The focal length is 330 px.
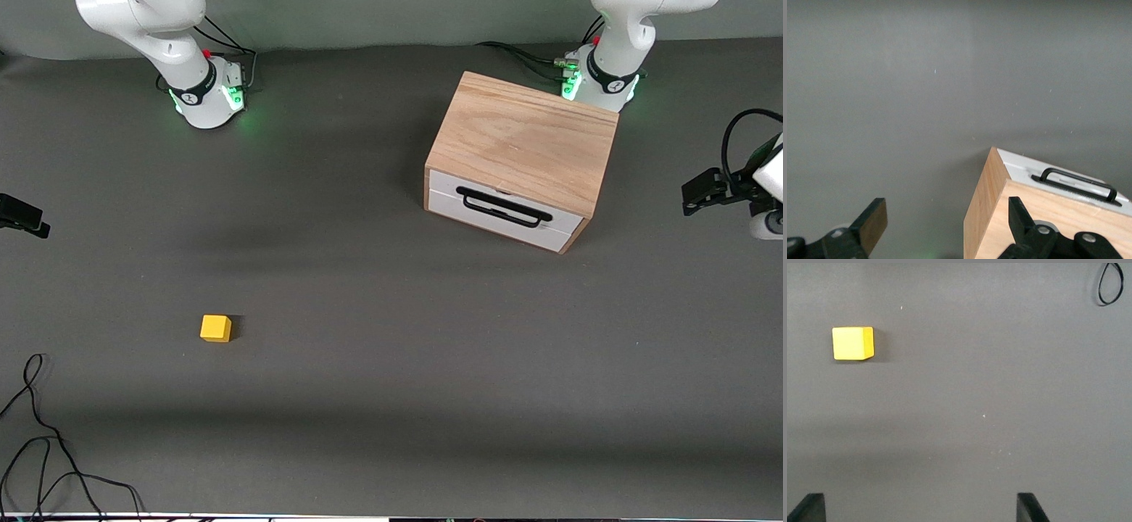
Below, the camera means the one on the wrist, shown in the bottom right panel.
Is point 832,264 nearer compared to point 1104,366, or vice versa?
point 832,264

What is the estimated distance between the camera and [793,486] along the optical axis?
59.1 centimetres

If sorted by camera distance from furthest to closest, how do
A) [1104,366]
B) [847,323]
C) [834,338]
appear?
[1104,366], [847,323], [834,338]

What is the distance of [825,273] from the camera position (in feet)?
1.708

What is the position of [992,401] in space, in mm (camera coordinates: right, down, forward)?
(57, 16, 579)

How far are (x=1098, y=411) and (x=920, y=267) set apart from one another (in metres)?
0.395

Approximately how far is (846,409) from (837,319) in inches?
6.20

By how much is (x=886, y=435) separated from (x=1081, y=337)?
0.378 meters

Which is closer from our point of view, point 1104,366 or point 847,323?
point 847,323

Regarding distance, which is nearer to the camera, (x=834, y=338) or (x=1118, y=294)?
(x=834, y=338)

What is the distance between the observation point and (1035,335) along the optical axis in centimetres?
56.0

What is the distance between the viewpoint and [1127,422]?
0.600 metres

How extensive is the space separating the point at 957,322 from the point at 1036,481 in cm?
32.5

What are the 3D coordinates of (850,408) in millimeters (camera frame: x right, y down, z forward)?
(-194, 28, 568)

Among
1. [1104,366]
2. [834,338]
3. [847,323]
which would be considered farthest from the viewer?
[1104,366]

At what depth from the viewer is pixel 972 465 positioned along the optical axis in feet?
1.973

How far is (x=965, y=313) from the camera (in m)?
0.546

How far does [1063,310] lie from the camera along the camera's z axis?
554 mm

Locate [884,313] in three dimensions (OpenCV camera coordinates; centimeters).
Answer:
(-12.6, -13.3, 53.9)

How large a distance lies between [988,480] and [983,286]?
1.134 feet

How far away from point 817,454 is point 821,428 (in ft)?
0.163

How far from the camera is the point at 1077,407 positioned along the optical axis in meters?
0.589

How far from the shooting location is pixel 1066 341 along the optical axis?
56.5cm
